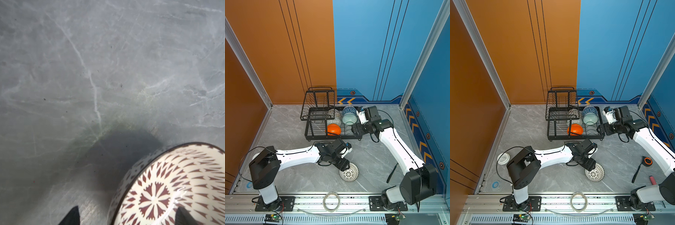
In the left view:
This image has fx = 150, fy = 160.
To be level with the dark lattice seen at column 175, row 195, the gripper must still advance 4 cm.
The arm's lateral step to align the jaws with the dark lattice seen at column 175, row 195 is 5 cm to the right.
